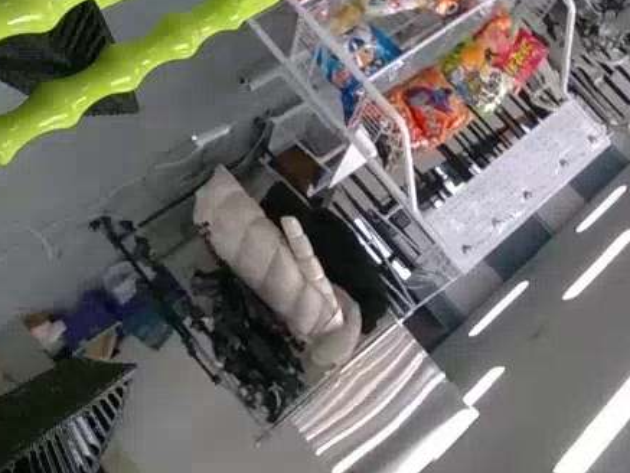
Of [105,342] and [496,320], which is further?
[496,320]

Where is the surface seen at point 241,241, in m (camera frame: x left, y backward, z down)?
(0.426, -3.316, 0.029)

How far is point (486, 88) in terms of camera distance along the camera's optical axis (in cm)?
173.0

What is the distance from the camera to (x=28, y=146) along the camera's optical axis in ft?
7.724

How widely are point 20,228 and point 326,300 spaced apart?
1639 millimetres

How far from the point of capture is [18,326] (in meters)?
3.561

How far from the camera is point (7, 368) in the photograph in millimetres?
3446

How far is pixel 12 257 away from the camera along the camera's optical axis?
2934mm

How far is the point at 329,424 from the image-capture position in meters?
3.679

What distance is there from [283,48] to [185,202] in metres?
1.265

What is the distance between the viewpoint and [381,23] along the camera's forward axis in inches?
71.15

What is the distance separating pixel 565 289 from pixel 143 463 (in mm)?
4929

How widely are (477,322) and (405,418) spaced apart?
484.5cm

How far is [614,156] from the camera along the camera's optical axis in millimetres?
9881

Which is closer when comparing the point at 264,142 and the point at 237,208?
the point at 237,208

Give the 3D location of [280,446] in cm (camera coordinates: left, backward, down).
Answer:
(22.3, -368.3, 136.7)
